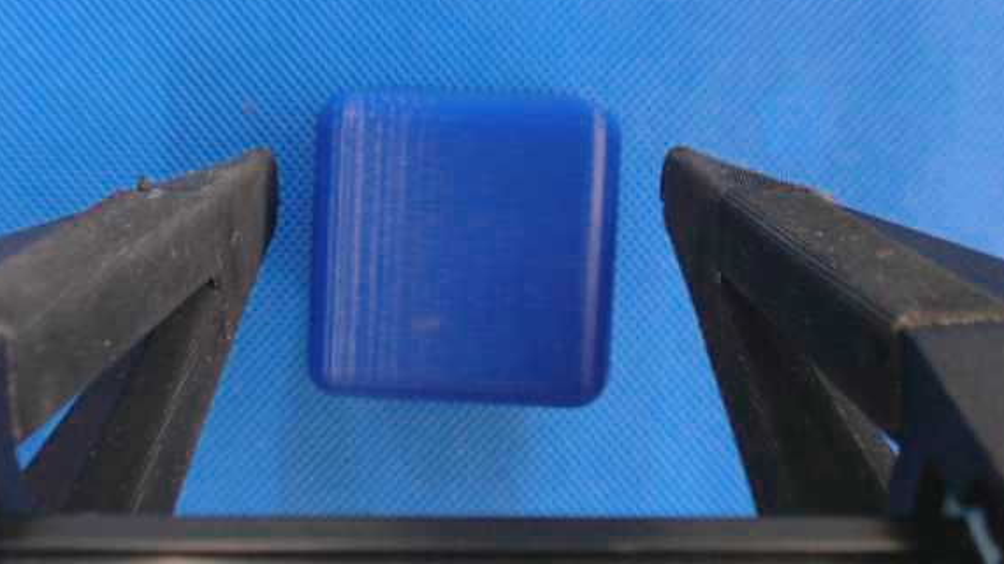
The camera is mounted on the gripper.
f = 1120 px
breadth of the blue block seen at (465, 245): 4.0 centimeters
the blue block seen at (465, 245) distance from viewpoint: 14.7 centimeters
